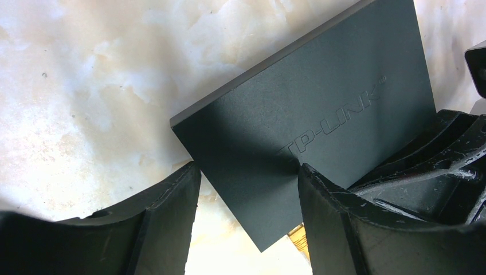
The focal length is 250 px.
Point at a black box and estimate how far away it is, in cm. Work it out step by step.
Pixel: (329, 105)
Endpoints: (214, 186), (420, 38)
Span in pixels = √((420 − 214)² + (186 − 38)²) = 254 px
Physical span ≈ 15.7 cm
Depth = focal length × physical span ÷ span in pixels = 250 × 15.7 ÷ 254 = 15.5 cm
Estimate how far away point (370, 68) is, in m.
0.149
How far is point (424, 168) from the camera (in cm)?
16.1
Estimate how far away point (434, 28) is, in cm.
18.9
